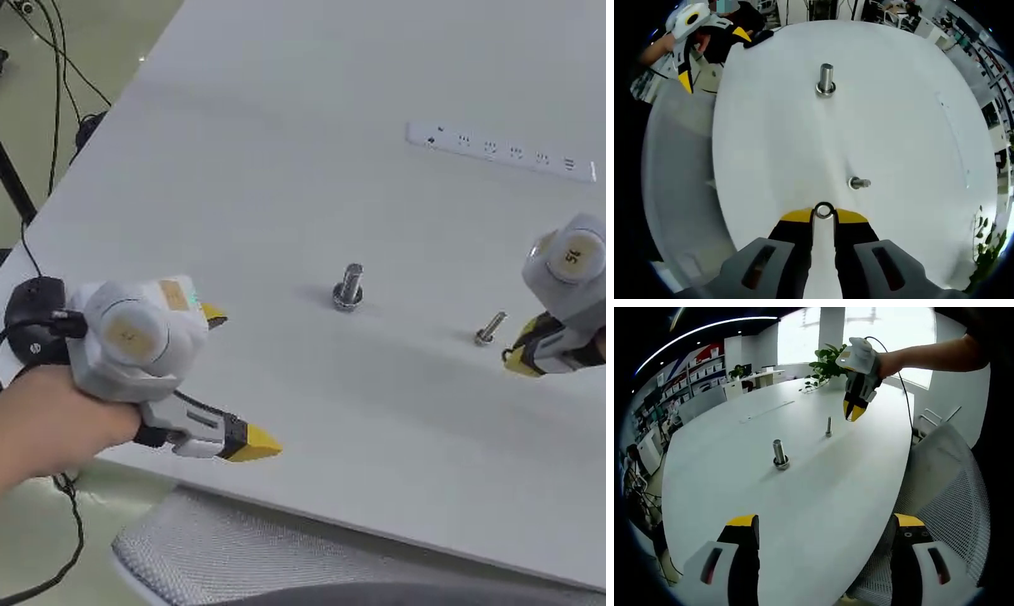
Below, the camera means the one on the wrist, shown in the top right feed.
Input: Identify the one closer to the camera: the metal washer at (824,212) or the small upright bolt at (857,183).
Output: Should be the metal washer.
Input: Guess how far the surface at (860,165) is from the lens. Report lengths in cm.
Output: Around 20 cm.
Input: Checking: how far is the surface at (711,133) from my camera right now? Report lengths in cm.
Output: 22 cm or so.
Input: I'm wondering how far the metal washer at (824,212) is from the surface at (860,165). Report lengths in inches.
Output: Best guess: 4 in.
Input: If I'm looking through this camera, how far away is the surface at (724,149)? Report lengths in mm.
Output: Roughly 205 mm from the viewpoint.
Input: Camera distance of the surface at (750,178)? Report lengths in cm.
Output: It's roughly 19 cm from the lens.
